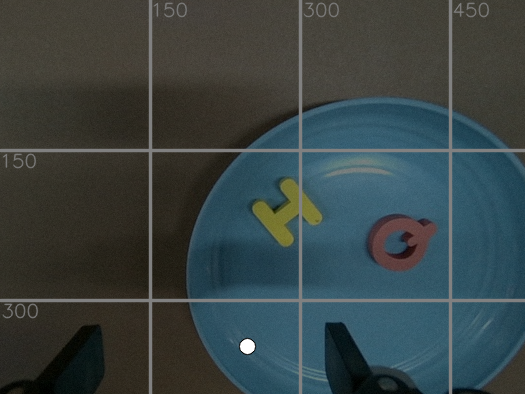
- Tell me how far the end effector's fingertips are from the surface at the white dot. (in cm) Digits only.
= 8.0
